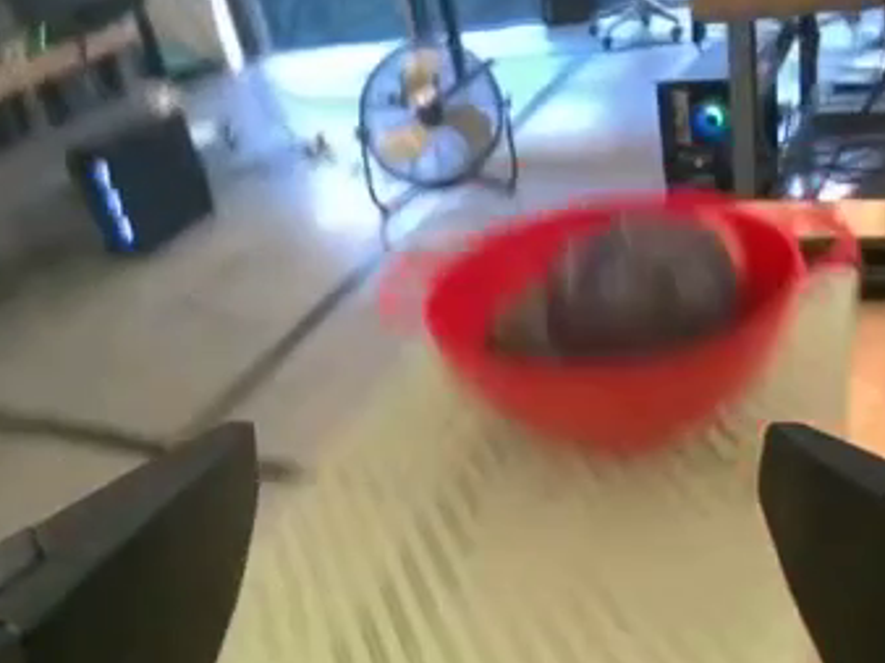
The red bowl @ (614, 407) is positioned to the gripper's right.
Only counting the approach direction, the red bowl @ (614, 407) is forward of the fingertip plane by 6.6 in.
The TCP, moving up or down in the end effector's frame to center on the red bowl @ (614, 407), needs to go 3.0 in down.
